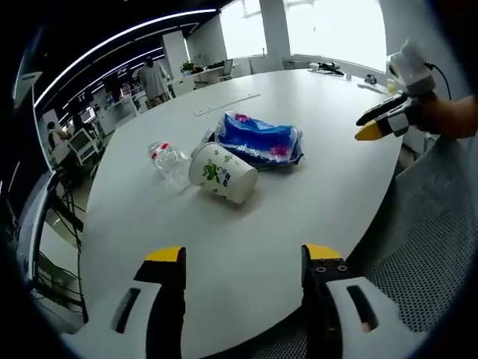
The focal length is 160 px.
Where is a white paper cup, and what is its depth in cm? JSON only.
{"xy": [218, 171], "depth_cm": 20.3}
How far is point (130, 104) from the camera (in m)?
1.735
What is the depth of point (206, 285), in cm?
14.7
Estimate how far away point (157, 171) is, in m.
0.316
